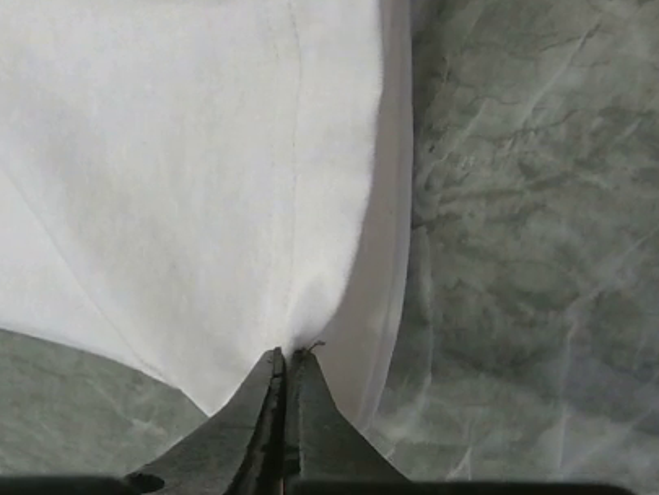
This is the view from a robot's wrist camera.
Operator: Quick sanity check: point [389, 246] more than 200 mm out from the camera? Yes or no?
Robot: No.
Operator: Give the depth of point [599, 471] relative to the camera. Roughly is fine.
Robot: 159 mm.
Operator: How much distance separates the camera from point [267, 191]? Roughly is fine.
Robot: 154 mm.
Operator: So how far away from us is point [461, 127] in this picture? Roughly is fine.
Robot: 136 mm.
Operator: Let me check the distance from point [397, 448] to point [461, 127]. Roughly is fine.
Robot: 93 mm.
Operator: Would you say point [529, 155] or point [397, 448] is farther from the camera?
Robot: Point [397, 448].
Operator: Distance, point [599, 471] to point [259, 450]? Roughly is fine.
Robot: 109 mm.
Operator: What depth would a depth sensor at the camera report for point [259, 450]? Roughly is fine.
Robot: 88 mm.
